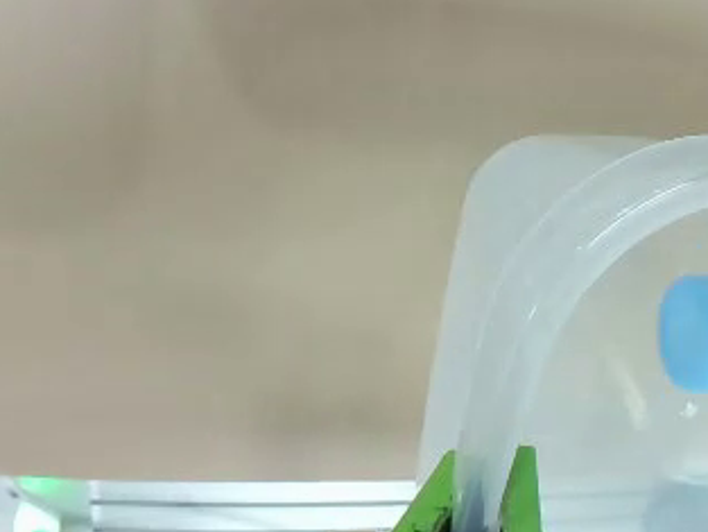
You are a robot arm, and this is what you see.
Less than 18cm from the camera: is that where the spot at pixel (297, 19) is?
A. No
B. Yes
A.
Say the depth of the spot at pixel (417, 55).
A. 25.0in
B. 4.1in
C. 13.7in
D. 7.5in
C.
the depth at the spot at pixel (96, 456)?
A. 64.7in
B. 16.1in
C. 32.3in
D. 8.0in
B.
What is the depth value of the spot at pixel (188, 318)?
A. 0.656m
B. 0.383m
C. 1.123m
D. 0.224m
B.
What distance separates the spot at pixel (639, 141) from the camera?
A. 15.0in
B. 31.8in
A.
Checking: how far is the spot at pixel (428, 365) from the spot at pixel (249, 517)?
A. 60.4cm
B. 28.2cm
B.
